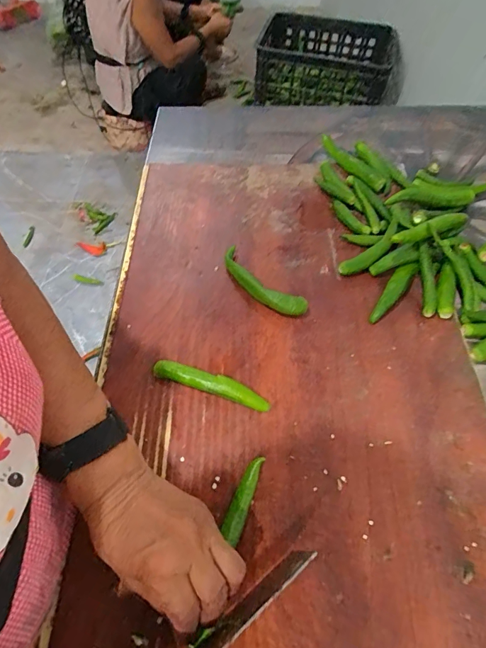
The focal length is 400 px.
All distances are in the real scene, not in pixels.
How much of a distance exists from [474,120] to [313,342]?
557mm

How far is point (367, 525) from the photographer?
347 mm

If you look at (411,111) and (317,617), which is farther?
(411,111)

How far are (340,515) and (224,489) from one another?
0.104 metres

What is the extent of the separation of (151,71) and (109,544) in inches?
61.14

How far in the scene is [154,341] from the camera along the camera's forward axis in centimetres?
45.0

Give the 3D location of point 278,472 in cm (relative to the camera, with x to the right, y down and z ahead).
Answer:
(3.3, 13.9, 37.2)

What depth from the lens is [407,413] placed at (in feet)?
1.338

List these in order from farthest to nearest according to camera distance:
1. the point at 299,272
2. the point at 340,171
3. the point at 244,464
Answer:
the point at 340,171 > the point at 299,272 > the point at 244,464

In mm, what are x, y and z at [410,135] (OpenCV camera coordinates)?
(302, -340, 718)

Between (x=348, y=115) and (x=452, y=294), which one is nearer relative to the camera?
(x=452, y=294)

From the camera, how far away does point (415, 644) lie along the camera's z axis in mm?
303

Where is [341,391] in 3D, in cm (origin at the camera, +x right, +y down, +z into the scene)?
(10.4, 7.1, 42.1)

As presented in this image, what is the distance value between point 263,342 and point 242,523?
0.610 ft

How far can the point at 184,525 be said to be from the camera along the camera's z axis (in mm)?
272

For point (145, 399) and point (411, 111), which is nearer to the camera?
point (145, 399)

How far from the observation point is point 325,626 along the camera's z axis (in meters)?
0.309

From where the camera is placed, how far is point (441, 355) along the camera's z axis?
44.7 centimetres

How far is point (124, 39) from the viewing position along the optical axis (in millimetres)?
1307

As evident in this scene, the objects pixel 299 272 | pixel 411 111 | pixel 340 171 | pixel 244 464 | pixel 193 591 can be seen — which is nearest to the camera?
pixel 193 591

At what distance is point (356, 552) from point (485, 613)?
10.4 cm

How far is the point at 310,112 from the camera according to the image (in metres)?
0.751

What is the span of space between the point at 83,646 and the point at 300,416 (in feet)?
0.844
